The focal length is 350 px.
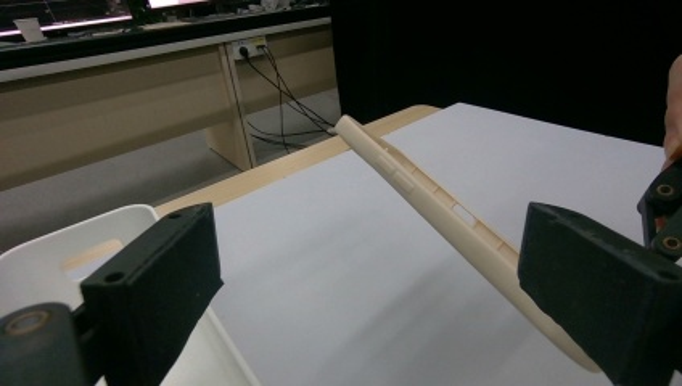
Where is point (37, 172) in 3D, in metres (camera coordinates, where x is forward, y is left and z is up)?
(1.394, 1.222, 0.085)

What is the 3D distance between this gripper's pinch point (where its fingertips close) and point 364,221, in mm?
270

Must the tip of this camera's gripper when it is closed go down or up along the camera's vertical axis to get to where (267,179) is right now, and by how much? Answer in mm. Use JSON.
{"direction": "up", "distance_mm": 30}

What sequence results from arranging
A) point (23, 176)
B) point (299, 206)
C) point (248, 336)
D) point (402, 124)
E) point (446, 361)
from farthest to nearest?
1. point (23, 176)
2. point (402, 124)
3. point (299, 206)
4. point (248, 336)
5. point (446, 361)

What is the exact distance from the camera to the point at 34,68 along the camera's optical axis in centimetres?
122.6

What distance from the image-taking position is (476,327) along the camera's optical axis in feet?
0.856

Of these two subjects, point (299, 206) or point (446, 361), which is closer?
point (446, 361)

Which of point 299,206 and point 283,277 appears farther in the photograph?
point 299,206

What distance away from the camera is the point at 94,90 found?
1399 millimetres

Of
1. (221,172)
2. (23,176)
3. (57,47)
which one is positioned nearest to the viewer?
(57,47)

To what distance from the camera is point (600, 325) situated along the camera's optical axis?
0.069 m

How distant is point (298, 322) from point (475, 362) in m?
0.132

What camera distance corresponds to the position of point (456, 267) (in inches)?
12.31

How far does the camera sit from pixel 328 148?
1.941 ft

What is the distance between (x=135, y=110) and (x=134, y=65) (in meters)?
0.189

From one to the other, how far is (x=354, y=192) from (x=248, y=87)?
57.71 inches

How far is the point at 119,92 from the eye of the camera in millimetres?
1452

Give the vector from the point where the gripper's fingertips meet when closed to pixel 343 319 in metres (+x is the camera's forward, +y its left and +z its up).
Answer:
(0.162, 0.008, -0.091)

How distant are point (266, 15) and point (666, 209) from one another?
1246 mm

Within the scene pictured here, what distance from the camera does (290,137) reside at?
87.04 inches

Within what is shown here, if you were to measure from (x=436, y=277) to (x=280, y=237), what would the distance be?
163 millimetres

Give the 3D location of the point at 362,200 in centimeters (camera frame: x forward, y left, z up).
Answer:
(41.6, -2.6, -0.7)

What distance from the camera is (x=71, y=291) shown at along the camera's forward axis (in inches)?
10.15

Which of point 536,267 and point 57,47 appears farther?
point 57,47

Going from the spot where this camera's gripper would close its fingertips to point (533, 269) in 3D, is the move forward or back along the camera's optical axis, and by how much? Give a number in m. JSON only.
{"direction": "back", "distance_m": 0.025}

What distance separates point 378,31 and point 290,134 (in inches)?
39.83

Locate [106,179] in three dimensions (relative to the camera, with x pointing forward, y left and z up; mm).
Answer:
(2151, 1453, 92)
